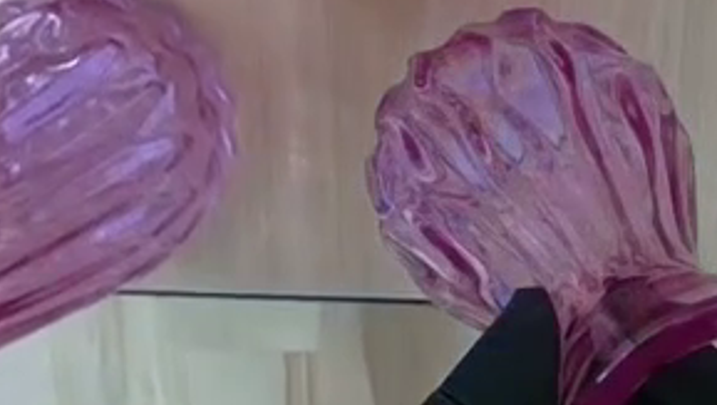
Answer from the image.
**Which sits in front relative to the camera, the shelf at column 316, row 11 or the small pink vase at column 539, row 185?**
The small pink vase.

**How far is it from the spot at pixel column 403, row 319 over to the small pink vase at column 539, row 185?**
16.4 cm.

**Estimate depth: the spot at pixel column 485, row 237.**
12.2 cm.

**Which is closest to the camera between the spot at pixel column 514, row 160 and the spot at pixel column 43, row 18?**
The spot at pixel column 514, row 160.

